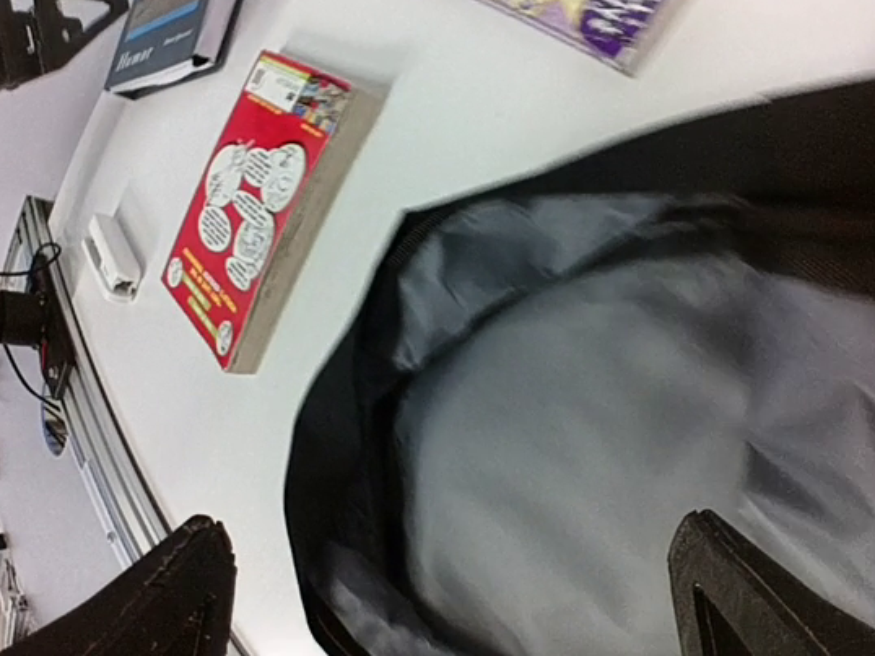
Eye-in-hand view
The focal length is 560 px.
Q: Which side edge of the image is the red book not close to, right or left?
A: Right.
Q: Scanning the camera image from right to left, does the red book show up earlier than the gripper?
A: No.
